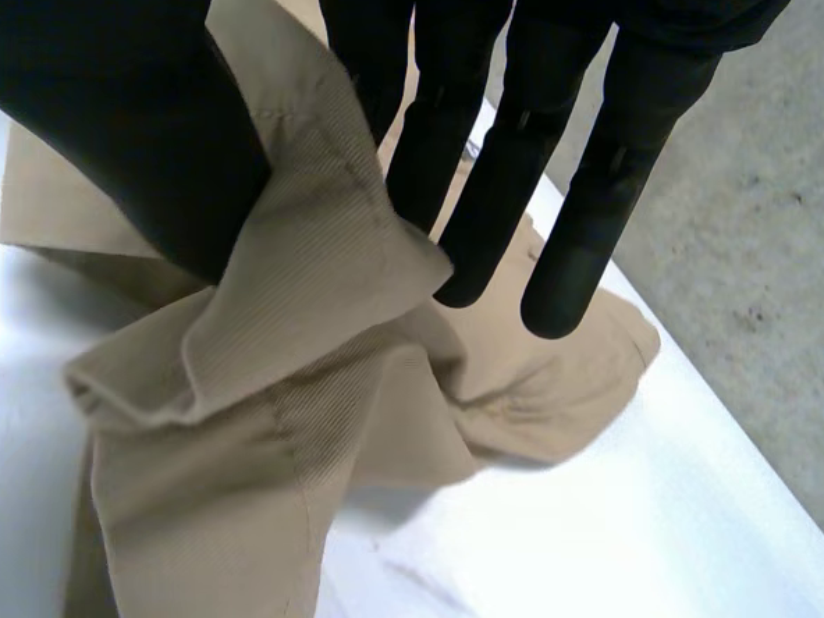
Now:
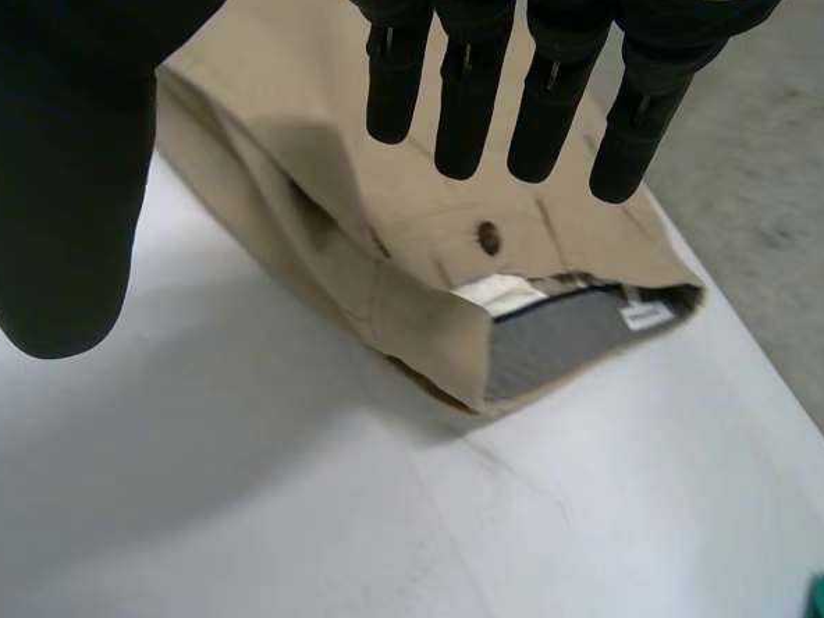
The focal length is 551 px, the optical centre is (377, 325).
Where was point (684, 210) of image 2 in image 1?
[658, 293]
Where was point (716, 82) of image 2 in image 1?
[680, 169]
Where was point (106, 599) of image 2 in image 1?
out of view
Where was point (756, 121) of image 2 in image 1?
[723, 206]
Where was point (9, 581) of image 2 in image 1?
out of view
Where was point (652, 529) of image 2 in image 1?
out of view
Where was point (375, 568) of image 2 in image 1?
out of view
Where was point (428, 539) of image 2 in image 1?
out of view
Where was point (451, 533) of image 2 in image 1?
out of view
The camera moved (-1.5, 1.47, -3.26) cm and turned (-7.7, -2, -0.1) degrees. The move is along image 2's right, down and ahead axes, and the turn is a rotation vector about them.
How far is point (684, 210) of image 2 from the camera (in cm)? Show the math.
Same point in image 1: (658, 293)
Lens distortion: small
Corrected for the turn = (658, 293) rotated by (7.7, 2, 0.1) degrees = (688, 217)
Shift in y = 217 - 210 = 7 px, too small to triangulate
Estimated depth ≈ 61.2 cm
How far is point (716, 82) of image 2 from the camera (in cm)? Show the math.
Same point in image 1: (680, 169)
Lens distortion: small
Corrected for the turn = (680, 169) rotated by (7.7, 2, 0.1) degrees = (722, 82)
Shift in x = 722 - 716 = 6 px, too small to triangulate
Estimated depth ≈ 56.9 cm
